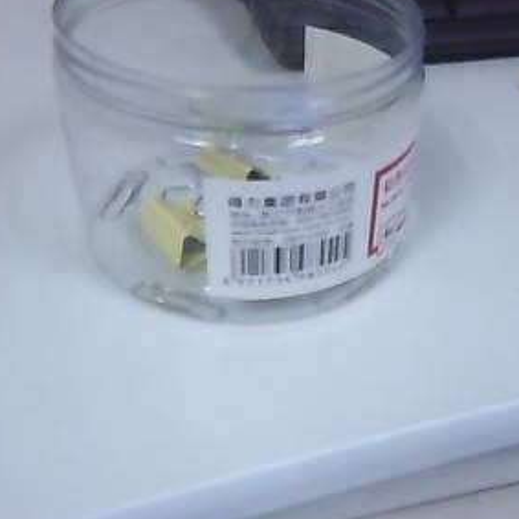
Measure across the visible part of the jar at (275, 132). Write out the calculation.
Actual size ≈ 9.4 cm
Endpoints: (63, 132), (417, 132)
Size in pixels = 417 - 63 = 354 px
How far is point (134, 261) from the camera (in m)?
0.230
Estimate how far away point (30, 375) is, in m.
0.215
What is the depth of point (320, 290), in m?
0.230
